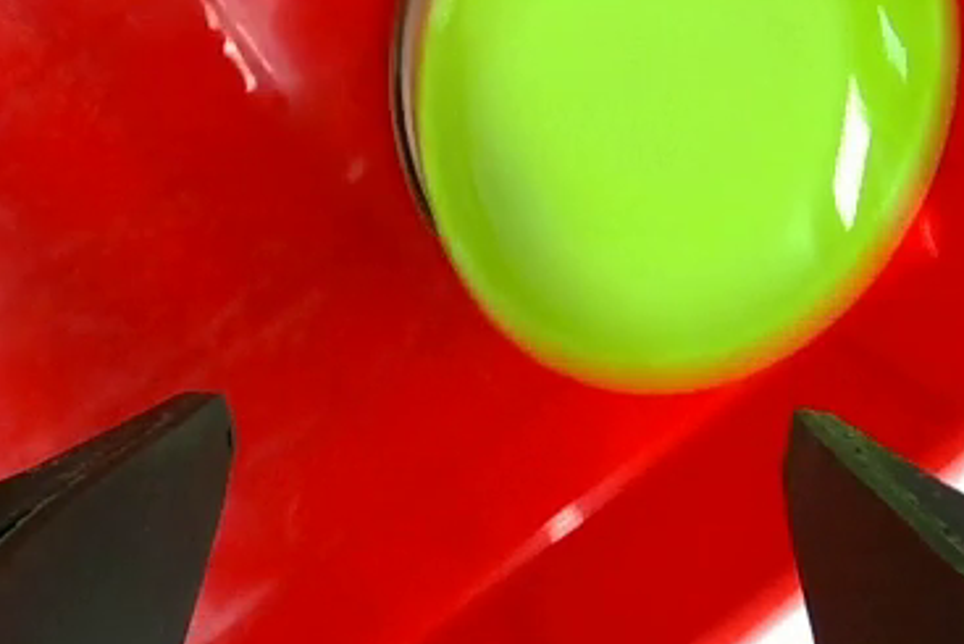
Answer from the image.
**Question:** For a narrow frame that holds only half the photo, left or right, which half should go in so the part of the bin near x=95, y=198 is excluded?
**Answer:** right

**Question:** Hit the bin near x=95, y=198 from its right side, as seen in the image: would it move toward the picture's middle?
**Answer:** no

